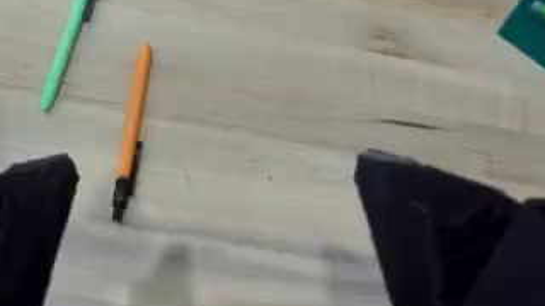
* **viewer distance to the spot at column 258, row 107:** 51 cm
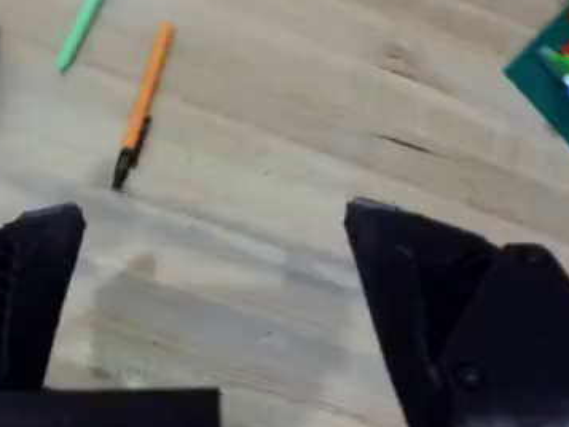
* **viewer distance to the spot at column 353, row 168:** 50 cm
